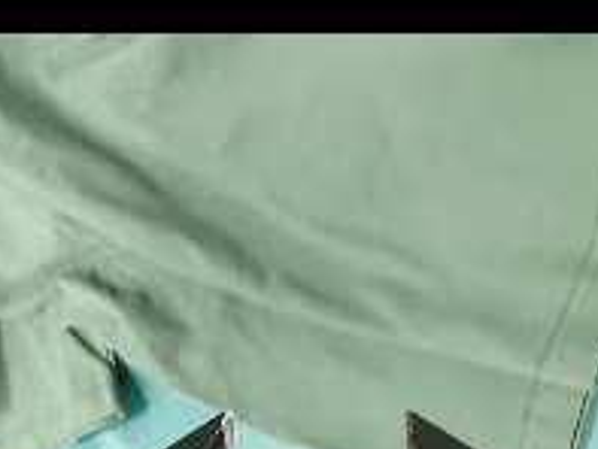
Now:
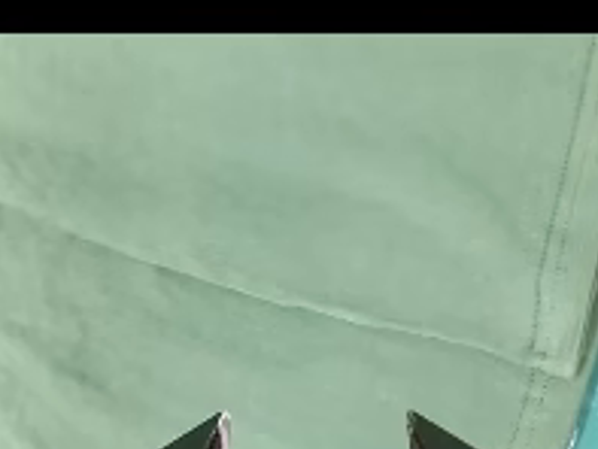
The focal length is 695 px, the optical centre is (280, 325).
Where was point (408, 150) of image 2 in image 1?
[542, 200]
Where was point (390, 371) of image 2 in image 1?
[511, 426]
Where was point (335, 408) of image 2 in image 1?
out of view
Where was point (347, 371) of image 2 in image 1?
[465, 422]
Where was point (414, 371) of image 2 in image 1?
[537, 429]
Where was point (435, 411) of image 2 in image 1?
out of view
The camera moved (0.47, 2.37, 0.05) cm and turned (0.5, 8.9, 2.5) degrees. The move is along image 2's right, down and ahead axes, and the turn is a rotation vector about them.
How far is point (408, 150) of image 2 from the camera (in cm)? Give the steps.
Match in image 1: (542, 200)
Lens distortion: small
Corrected for the turn = (542, 200) rotated by (-0.5, -8.9, -2.5) degrees = (419, 203)
Parallax in y = 203 - 150 = 53 px
Pixels from centre = 203 - 325 = -122 px
Depth = (focal length * move down - pixels from centre * move ahead) / parallax = (695 * 2.37 - (-122) * 0.05) / 53 = (1647.15 - (-6.1)) / 53 = 1653.25 / 53 = 31.2 cm
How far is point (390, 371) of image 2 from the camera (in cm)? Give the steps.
Match in image 1: (511, 426)
Lens distortion: small
Corrected for the turn = (511, 426) rotated by (-0.5, -8.9, -2.5) degrees = (400, 421)
Parallax in y = 421 - 371 = 50 px
Pixels from centre = 421 - 325 = 96 px
Depth = (focal length * move down - pixels from centre * move ahead) / parallax = (695 * 2.37 - 96 * 0.05) / 50 = (1647.15 - 4.8) / 50 = 1642.35 / 50 = 32.8 cm
